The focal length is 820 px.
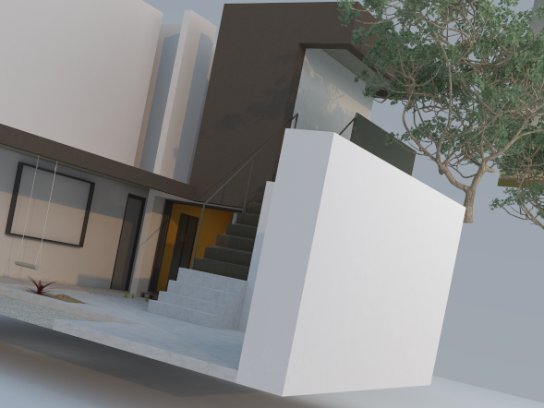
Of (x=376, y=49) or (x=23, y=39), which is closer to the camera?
(x=376, y=49)

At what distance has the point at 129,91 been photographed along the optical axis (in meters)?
16.4

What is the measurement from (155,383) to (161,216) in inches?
259

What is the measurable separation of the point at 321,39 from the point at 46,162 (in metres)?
5.36

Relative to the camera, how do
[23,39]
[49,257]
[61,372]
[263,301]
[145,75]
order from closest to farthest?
[263,301] → [61,372] → [23,39] → [49,257] → [145,75]

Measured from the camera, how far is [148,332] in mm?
9008

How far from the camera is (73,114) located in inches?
593

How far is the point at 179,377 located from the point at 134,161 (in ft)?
21.9

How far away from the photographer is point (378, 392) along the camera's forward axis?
1404 cm

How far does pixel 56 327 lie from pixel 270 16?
336 inches

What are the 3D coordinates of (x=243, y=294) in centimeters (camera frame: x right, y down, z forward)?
(-42, 134, 1200)

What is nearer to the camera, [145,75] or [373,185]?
[373,185]

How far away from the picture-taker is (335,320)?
309 inches

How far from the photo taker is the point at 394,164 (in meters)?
16.4

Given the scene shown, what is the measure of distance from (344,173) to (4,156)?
8097 millimetres

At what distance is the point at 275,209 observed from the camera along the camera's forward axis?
7.42 metres

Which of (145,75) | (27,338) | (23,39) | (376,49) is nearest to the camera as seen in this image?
(27,338)

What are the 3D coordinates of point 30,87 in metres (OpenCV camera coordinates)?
(-4.21, -2.04, 14.07)

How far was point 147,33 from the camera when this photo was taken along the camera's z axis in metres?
16.7

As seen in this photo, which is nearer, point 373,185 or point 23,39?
point 373,185

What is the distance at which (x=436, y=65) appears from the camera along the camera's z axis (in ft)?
42.9

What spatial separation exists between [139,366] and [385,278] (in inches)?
171

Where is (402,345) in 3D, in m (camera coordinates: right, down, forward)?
(1.51, 1.65, 9.58)
